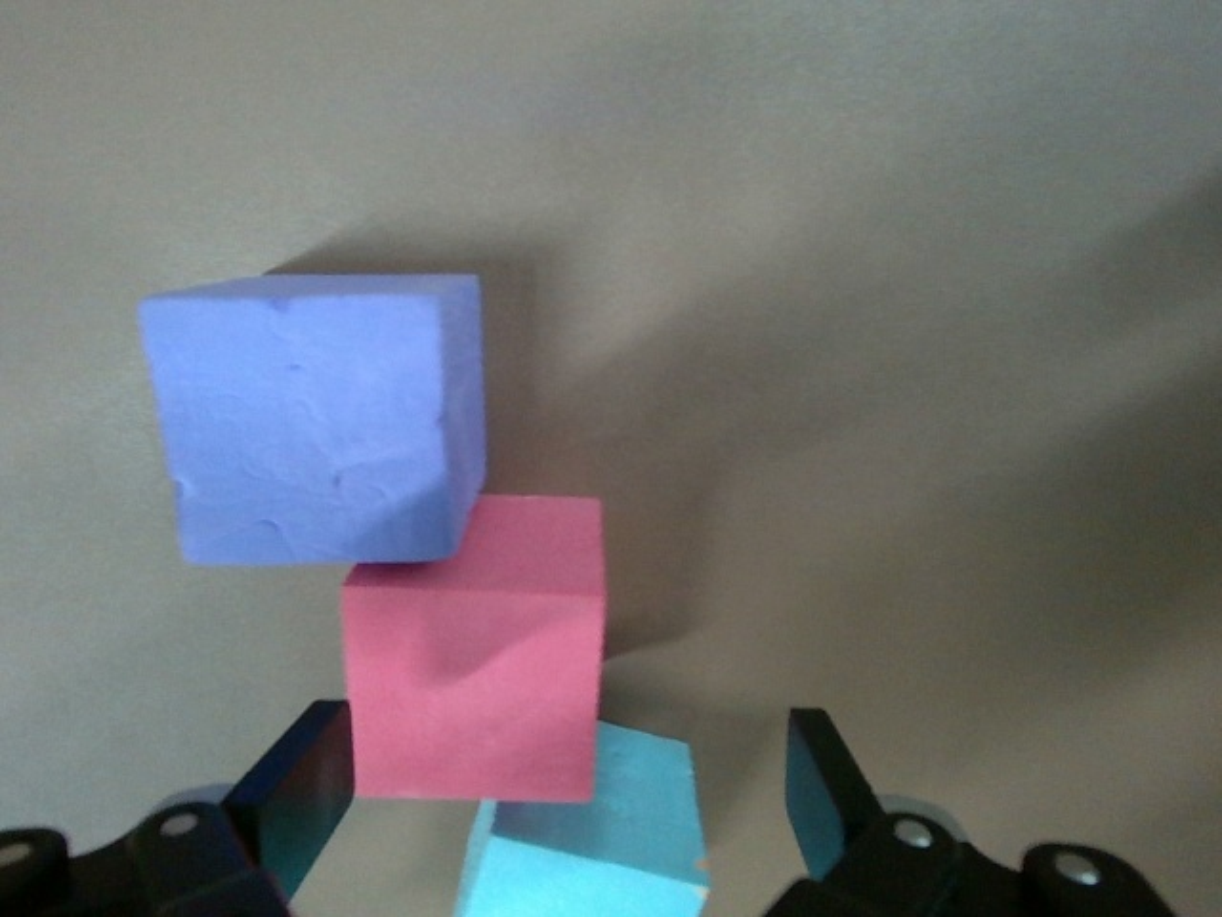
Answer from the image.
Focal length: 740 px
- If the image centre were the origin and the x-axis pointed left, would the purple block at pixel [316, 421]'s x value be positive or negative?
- Positive
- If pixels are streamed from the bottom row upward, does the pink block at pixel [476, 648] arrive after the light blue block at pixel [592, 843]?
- Yes
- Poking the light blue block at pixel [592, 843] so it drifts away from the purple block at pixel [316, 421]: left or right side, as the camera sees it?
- Left
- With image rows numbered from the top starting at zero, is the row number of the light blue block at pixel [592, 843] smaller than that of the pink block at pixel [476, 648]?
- No
